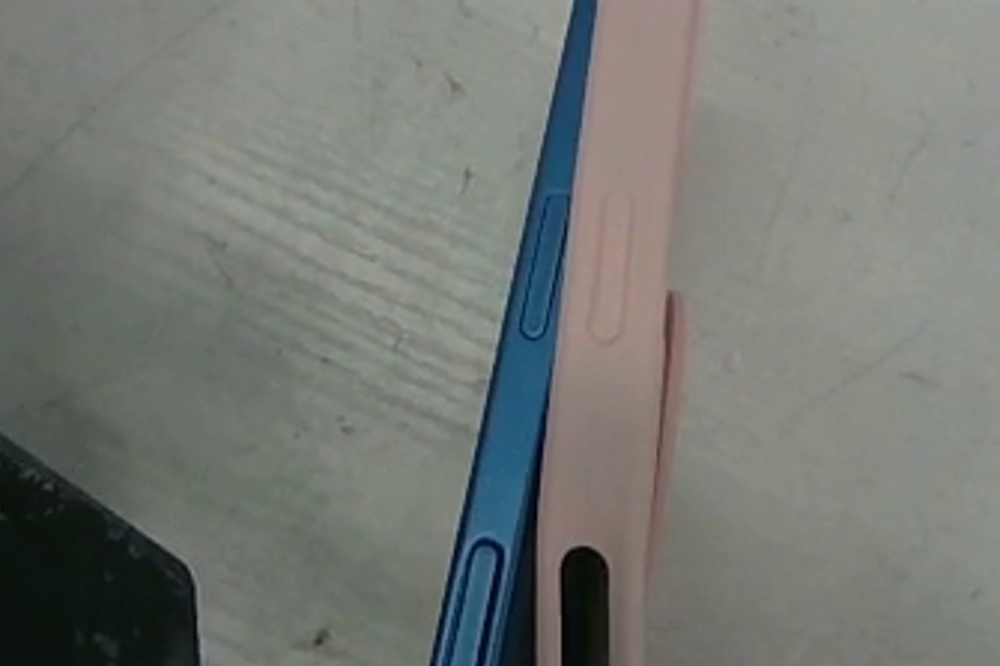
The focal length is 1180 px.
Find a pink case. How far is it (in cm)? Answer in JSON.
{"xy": [619, 327], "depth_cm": 11.4}
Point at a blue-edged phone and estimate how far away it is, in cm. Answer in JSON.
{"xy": [488, 658], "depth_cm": 11.5}
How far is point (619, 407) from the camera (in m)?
0.113
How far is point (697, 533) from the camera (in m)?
0.204
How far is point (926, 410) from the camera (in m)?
0.204
